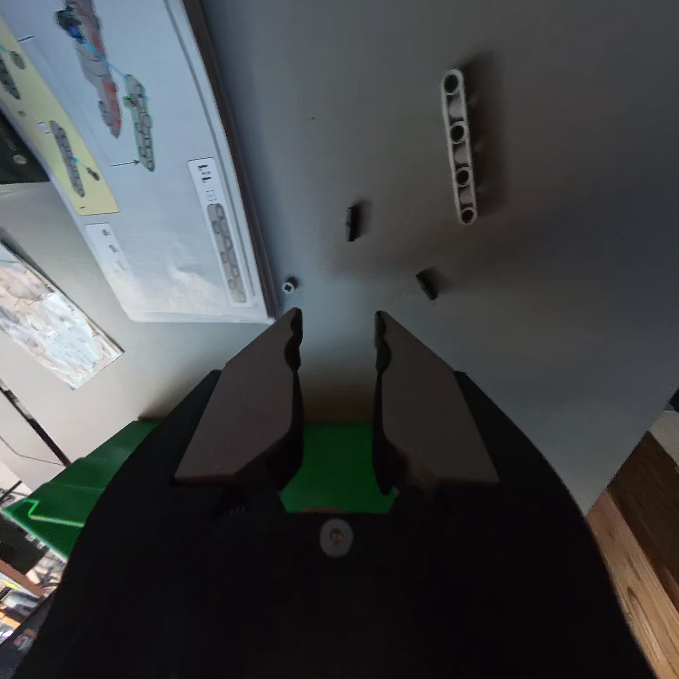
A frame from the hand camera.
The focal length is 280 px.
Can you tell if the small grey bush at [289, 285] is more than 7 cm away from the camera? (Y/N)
Y
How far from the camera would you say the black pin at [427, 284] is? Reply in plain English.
Judging by eye, the black pin at [427, 284] is 15.0 cm from the camera.
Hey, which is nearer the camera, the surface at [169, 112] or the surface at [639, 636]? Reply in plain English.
Of the surface at [169, 112] and the surface at [639, 636], the shallower in depth is the surface at [169, 112].
